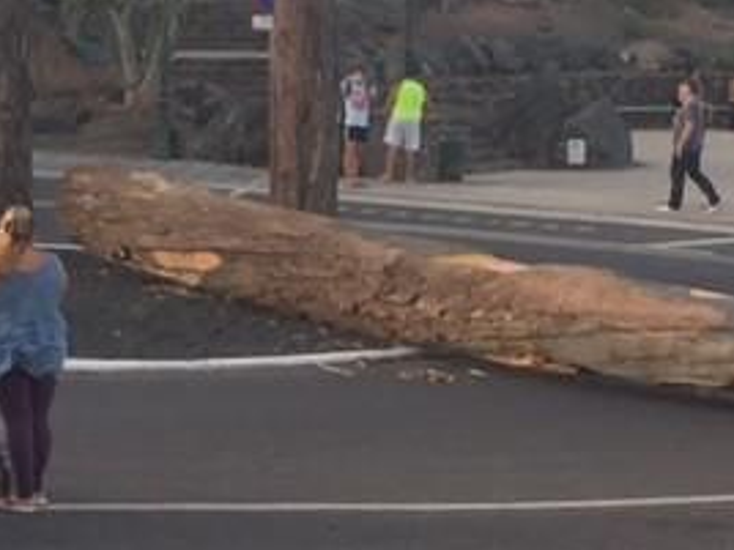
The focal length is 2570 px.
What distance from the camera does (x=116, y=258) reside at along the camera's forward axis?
19.0 m

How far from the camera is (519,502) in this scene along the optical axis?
40.6 feet

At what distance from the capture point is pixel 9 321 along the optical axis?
36.2ft

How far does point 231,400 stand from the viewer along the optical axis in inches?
600

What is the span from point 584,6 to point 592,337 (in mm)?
61149

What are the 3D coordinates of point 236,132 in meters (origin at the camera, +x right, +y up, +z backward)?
(-1.98, 2.17, -39.16)

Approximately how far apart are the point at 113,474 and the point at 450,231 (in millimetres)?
16330

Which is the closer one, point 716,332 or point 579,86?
point 716,332

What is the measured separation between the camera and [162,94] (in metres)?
40.3

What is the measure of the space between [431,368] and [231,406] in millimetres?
2059

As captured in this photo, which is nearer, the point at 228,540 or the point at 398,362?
the point at 228,540

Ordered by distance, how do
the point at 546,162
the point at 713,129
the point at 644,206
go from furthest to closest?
the point at 713,129
the point at 546,162
the point at 644,206

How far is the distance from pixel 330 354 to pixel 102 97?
31966 millimetres

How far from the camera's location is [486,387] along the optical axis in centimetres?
1615

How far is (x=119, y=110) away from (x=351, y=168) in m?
9.89

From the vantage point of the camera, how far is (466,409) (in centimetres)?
1531

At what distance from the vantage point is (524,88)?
136 ft

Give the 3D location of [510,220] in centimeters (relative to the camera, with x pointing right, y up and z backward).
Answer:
(170, 65, -3068)

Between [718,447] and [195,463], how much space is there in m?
3.05

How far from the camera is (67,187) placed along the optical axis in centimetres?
1941

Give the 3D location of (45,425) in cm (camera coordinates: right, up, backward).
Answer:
(-143, -67, -1135)

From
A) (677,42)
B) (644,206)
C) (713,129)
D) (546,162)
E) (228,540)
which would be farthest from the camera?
(677,42)

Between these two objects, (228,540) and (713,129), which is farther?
(713,129)
